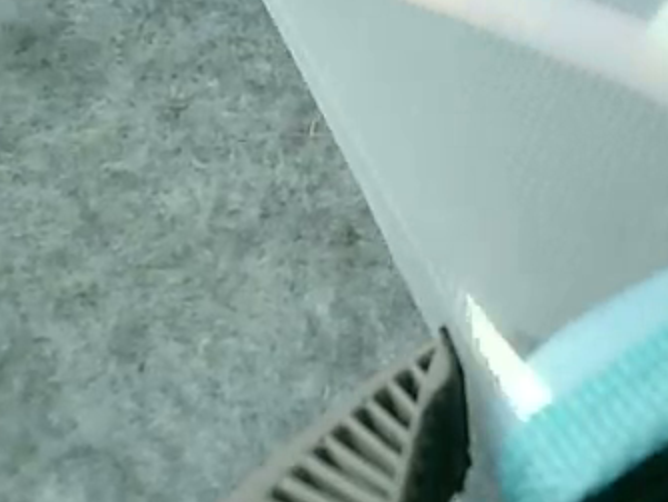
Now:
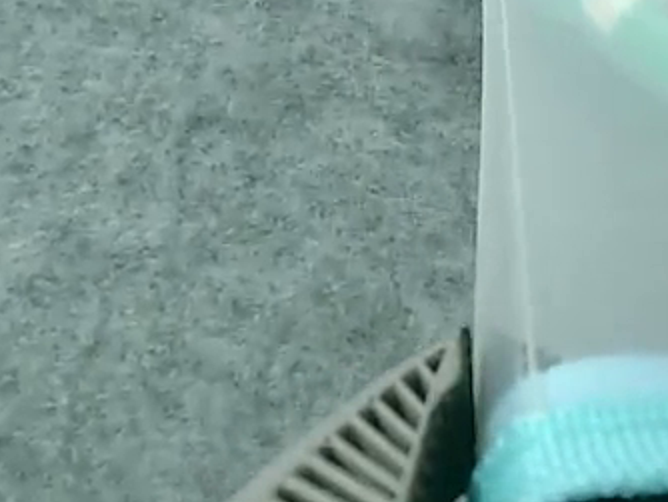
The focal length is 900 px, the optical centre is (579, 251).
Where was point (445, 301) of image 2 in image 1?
[73, 324]
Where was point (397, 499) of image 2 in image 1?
on the gripper
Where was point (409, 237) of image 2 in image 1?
[21, 268]
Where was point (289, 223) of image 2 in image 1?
out of view
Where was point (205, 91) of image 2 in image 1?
out of view
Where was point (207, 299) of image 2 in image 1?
out of view
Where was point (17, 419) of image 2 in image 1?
out of view
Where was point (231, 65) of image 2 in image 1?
out of view
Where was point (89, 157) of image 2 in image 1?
out of view
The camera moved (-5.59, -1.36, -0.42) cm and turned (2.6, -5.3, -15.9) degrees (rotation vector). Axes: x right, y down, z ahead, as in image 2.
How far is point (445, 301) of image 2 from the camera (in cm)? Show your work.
Match in image 1: (73, 324)
Lens distortion: small
With the camera's turn undone = (73, 324) rotated by (-2.6, 5.3, 15.9) degrees = (170, 236)
Shift in x = 170 − 445 = -275 px
Pixels from centre = 170 − 579 = -409 px
Depth = (focal length × move right − pixels from centre × move ahead) ÷ shift = (900 × (-5.59) − (-409) × (-0.42)) ÷ (-275) = (-5031 − 171.78) ÷ (-275) = -5202.78 ÷ (-275) = 18.9 cm
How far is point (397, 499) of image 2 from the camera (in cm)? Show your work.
Match in image 1: it moves with the camera, so can't triangulate
Depth by eye ≈ 9.6 cm
